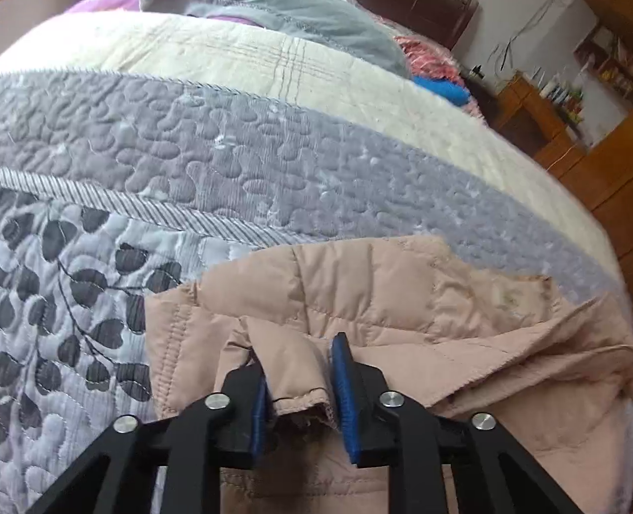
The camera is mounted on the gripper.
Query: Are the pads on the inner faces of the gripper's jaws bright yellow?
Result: No, they are blue.
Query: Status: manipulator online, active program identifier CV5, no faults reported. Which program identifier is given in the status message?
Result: CV5
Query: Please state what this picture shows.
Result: A black gripper with two jaws is pinching a fold of a beige-pink quilted garment that lies on a patterned bed cover.
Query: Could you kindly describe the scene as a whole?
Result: The view is of a bed with a grey and cream quilted cover, part of which bears a dark leaf pattern, and a beige-pink padded garment lies on top of it. A black gripper at the lower edge is holding a fold of the garment. Wooden furniture with assorted small items and some dark cables against a pale wall can be seen in the background.
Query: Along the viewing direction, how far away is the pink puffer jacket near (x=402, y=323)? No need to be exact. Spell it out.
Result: one hundred seventy-six millimetres
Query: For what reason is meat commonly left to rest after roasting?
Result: Resting allows the meat to retain more of its juices when it is carved.
